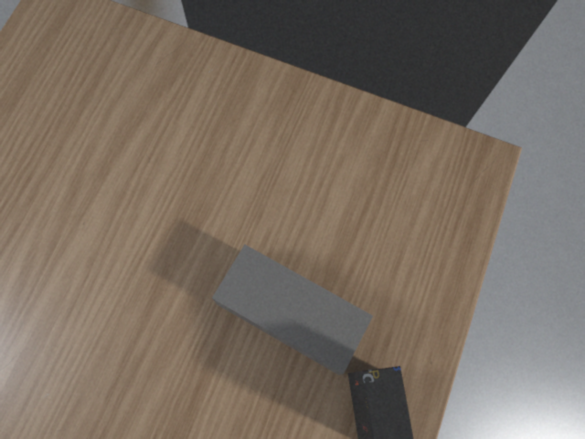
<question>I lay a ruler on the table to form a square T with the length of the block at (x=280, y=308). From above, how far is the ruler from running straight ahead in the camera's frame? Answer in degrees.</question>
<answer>29°.</answer>
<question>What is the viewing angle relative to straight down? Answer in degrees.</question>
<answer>17°.</answer>
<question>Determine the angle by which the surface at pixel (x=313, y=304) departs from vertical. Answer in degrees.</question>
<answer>90°.</answer>
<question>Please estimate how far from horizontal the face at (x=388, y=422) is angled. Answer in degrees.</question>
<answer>0°.</answer>
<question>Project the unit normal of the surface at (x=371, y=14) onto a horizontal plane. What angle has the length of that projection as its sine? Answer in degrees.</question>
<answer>90°.</answer>
